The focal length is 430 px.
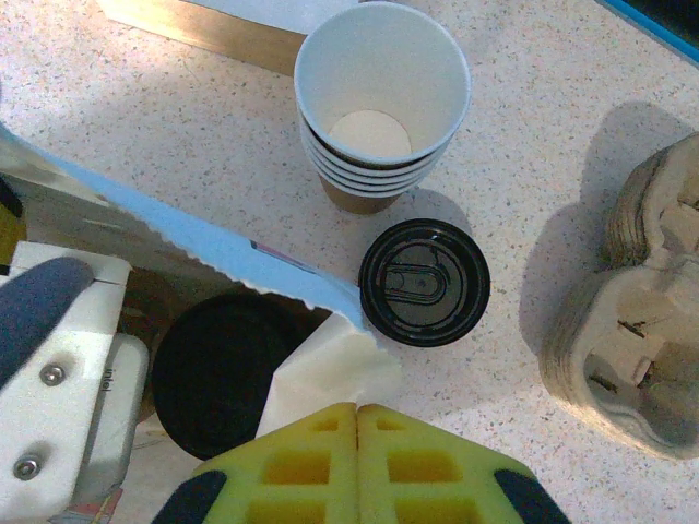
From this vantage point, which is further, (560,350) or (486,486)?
(560,350)

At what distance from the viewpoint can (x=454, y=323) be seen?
29.7 cm

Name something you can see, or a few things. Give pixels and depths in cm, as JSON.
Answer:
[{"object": "loose black lid", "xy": [425, 282], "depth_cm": 31.2}]

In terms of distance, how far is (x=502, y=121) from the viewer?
367 millimetres

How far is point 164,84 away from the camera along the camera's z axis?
35.7 centimetres

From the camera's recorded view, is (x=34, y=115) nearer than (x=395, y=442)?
No

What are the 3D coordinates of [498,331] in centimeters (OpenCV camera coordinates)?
(11.6, 5.1, 33.5)

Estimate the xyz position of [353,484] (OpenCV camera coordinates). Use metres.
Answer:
(0.000, 0.031, 0.060)

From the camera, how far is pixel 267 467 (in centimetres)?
6.8

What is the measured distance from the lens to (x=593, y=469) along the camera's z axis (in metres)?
0.320

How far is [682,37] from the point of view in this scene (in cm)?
39.4

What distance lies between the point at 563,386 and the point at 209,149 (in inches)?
12.35

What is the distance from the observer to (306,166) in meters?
0.351

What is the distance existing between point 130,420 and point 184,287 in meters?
0.189

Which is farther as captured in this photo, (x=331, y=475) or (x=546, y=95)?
(x=546, y=95)

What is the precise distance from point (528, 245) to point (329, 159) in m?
0.202

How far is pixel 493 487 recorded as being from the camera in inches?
2.30

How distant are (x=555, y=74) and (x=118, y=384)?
1.363 ft
